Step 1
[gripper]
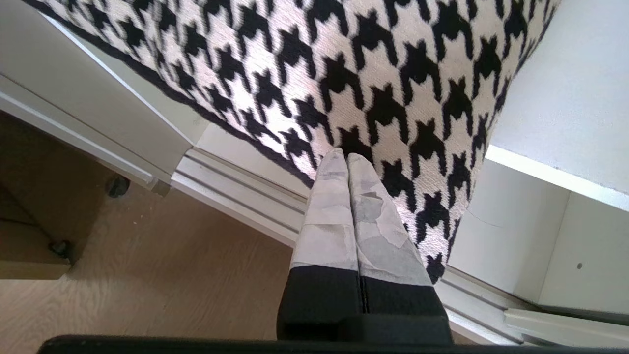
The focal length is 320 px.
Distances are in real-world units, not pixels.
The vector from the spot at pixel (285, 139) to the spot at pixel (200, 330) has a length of 68.4cm.
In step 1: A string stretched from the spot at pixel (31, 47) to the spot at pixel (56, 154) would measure 64.3cm.
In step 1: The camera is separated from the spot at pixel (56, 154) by 89.4cm.
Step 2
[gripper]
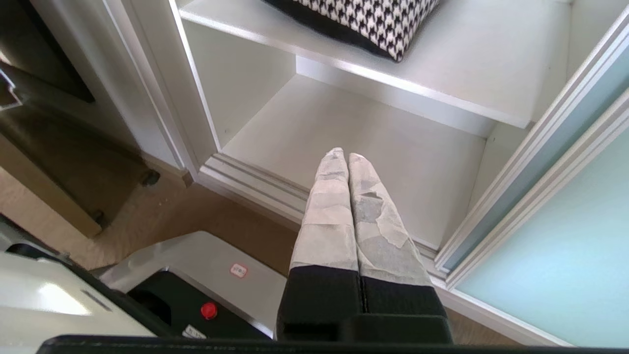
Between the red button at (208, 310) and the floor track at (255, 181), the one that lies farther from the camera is the floor track.
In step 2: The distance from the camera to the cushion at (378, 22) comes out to 50.4cm.
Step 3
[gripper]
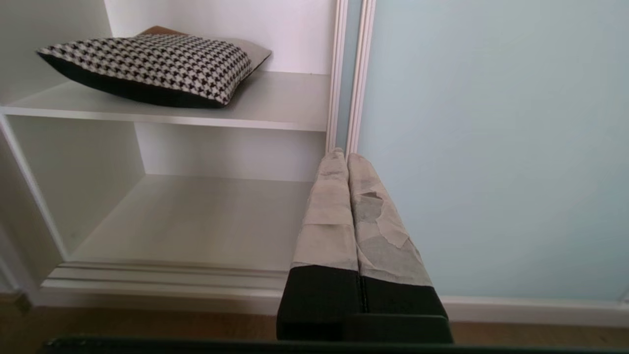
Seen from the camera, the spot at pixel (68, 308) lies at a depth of 85.7cm.
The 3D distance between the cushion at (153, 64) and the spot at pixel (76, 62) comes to 16.2cm.
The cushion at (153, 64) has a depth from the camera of 68.3cm.
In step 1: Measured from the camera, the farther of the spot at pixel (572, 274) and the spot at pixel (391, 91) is the spot at pixel (572, 274).
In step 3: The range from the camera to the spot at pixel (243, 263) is 92.2cm.
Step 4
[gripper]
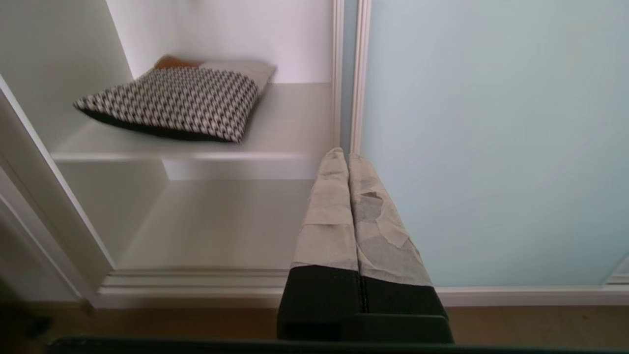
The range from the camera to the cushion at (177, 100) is 77.8cm.
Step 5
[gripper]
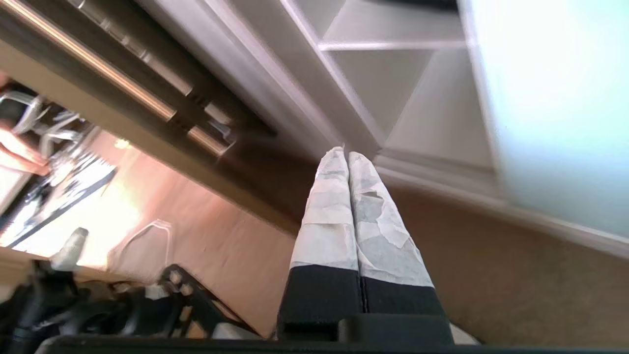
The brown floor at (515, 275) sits 77.6cm from the camera.
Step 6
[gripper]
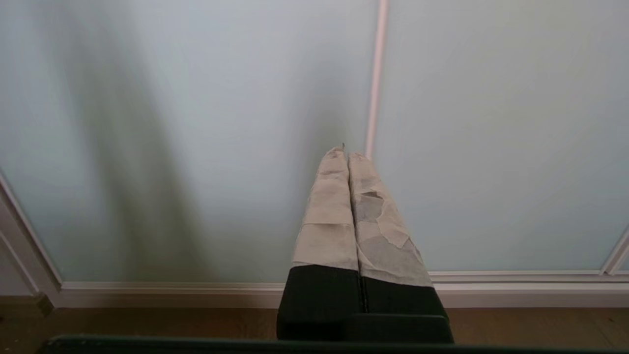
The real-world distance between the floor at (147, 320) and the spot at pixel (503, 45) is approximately 105.0cm.
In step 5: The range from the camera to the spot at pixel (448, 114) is 97.0cm.
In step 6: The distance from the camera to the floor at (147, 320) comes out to 86.7cm.
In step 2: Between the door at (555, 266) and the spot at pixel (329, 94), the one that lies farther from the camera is the spot at pixel (329, 94).
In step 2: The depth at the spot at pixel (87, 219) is 90.1cm.
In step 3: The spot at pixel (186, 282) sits 85.5cm from the camera.
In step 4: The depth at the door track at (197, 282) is 101.0cm.
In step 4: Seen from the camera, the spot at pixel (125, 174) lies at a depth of 107.2cm.
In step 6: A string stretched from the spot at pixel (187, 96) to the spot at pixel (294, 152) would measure 22.9cm.
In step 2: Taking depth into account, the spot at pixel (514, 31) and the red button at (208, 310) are 79.4cm apart.
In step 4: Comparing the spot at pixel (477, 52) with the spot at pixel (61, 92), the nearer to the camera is the spot at pixel (477, 52).
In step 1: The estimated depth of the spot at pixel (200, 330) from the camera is 70.2cm.
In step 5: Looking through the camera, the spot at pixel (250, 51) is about 66.1cm away.
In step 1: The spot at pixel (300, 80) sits 15.2cm from the camera.
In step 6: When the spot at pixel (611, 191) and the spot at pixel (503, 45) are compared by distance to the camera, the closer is the spot at pixel (503, 45).
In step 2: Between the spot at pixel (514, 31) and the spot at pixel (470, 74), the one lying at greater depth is the spot at pixel (514, 31).
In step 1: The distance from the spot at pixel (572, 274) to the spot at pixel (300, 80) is 54.4cm.
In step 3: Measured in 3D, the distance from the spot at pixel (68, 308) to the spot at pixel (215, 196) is 51.9cm.
